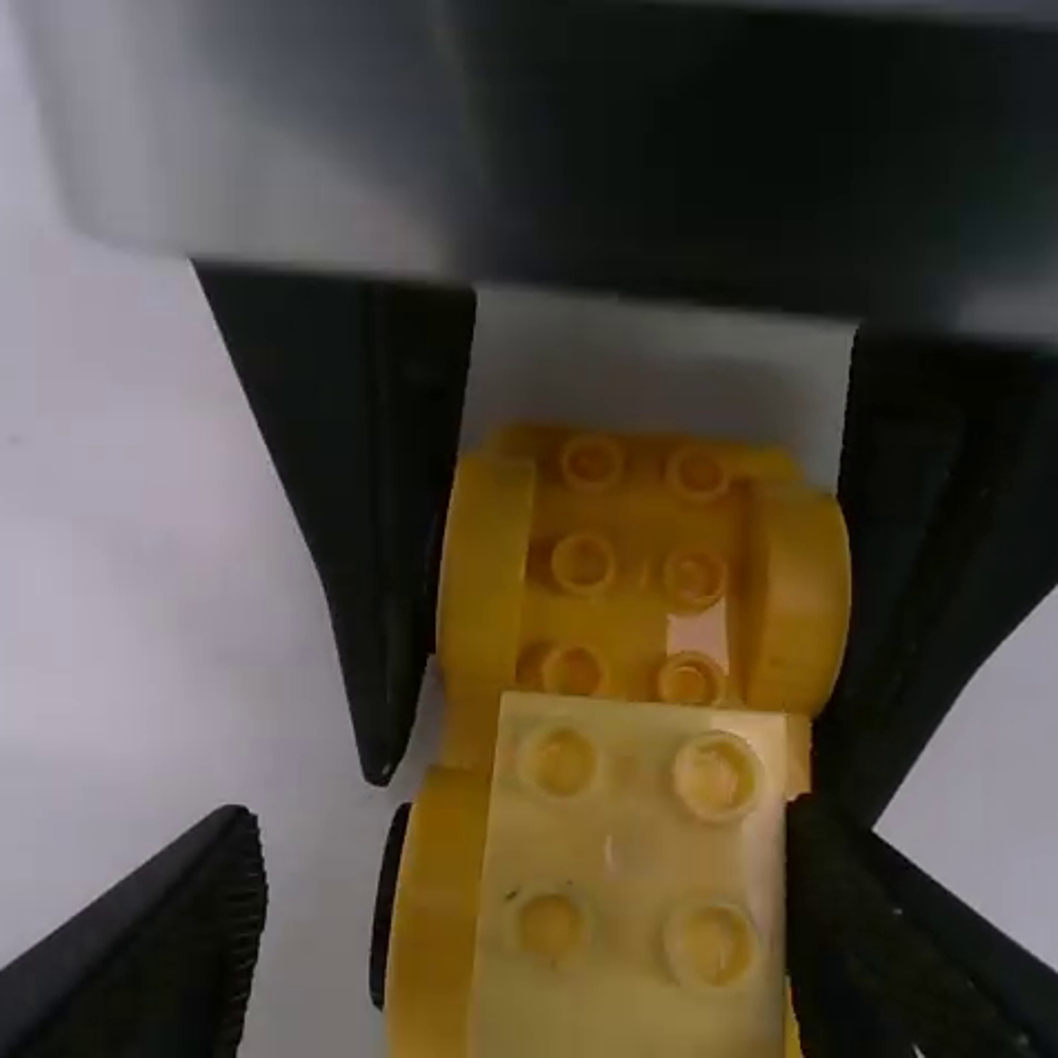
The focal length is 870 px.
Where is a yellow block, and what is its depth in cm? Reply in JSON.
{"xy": [634, 856], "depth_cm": 9.5}
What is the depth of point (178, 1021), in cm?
7.6
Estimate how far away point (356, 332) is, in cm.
8.9
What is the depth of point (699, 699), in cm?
12.0
